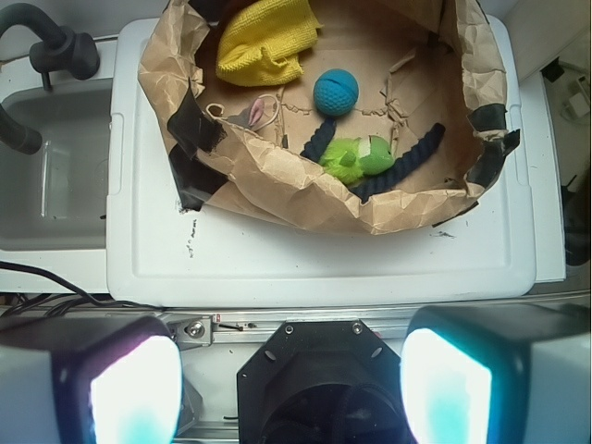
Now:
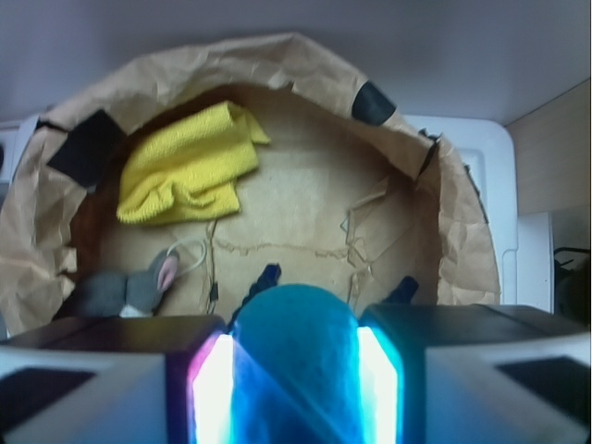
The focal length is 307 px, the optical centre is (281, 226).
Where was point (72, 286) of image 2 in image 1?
[201, 89]
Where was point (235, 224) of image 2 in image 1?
[298, 91]
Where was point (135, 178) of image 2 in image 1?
[229, 45]
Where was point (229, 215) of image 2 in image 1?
[294, 83]
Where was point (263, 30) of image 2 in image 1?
out of view
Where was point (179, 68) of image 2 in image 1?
out of view
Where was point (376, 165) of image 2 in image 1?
[404, 46]
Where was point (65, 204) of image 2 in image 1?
[194, 37]
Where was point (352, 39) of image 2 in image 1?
out of view
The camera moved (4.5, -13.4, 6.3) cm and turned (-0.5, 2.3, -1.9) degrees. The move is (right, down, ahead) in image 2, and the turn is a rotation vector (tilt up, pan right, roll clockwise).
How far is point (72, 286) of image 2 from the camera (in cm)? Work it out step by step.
Match in image 1: (201, 89)
Lens distortion: too large to triangulate
Depth ≈ 15.2 cm
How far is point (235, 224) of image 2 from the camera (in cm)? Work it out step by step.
Match in image 1: (298, 91)
Lens distortion: small
With the camera's turn undone = (298, 91) rotated by (0.5, -2.3, 1.9) degrees = (290, 88)
Shift in y = 88 − 224 = -136 px
Pixels from centre = 88 − 226 = -138 px
Depth = (focal length × move down − pixels from centre × move ahead) / shift = (307 × (-13.4) − (-138) × 6.3) / (-136) = (-4113.8 − (-869.4)) / (-136) = -3244.4 / (-136) = 23.9 cm
